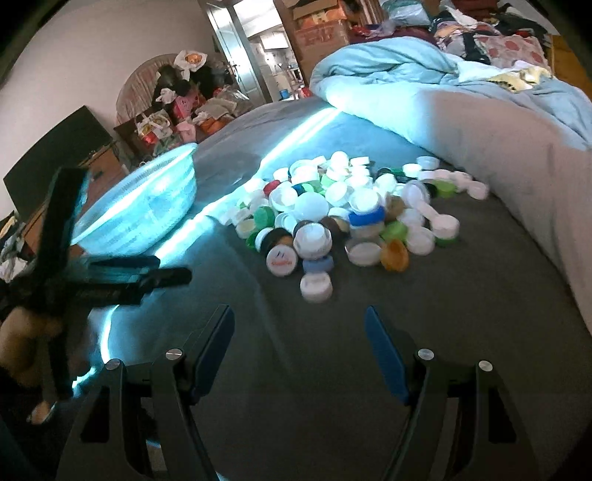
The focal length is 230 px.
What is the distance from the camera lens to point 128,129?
3.985 ft

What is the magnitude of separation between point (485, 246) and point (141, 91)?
2.26 metres

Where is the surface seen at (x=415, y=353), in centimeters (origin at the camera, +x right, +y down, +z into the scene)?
(4.5, 3.9, 7.0)

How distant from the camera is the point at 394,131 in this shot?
0.43 meters

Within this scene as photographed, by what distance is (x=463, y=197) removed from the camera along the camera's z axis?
9.44 inches

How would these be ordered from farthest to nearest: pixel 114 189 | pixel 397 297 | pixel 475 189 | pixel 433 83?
pixel 433 83, pixel 114 189, pixel 475 189, pixel 397 297

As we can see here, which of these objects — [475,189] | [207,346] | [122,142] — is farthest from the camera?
[122,142]

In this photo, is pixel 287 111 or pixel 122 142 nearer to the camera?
pixel 287 111

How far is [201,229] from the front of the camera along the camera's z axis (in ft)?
1.11

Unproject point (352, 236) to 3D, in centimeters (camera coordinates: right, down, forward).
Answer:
(6.0, -1.5, 23.3)

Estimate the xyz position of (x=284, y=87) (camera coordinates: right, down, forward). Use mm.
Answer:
(-220, -3399, 3876)

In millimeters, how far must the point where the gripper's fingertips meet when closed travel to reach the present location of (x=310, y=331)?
63

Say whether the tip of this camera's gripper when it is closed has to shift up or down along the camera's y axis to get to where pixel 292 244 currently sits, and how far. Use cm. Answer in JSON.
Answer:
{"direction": "up", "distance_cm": 4.2}

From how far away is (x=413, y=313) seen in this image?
0.539ft

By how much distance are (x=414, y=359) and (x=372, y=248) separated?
0.15 m

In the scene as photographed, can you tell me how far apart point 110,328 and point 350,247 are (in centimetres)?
35.4

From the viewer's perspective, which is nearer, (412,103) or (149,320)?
(149,320)

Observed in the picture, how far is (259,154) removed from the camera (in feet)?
1.74

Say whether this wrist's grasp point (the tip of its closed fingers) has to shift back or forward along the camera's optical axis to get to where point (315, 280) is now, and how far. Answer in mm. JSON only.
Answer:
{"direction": "forward", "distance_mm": 79}

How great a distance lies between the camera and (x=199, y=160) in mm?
684

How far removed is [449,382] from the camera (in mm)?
56

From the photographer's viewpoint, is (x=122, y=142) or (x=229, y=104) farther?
(x=229, y=104)

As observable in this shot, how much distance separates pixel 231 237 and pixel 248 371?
185 mm

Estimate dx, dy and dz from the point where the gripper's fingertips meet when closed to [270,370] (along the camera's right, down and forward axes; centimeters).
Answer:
(-2.1, 6.1, 3.7)

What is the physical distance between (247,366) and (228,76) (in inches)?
97.20

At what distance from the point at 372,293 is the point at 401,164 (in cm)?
26.4

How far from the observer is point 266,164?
470mm
